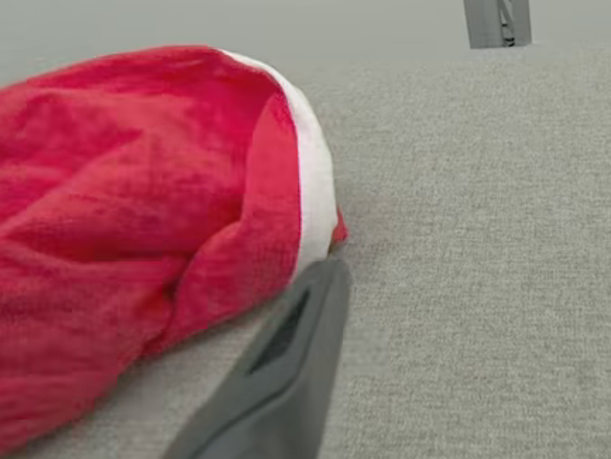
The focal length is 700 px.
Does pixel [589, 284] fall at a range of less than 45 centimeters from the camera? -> yep
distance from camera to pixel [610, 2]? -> around 60.6 centimeters
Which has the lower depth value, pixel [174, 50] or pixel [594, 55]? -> pixel [174, 50]
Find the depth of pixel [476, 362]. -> around 20.5 centimeters
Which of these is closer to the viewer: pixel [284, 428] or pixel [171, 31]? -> pixel [284, 428]
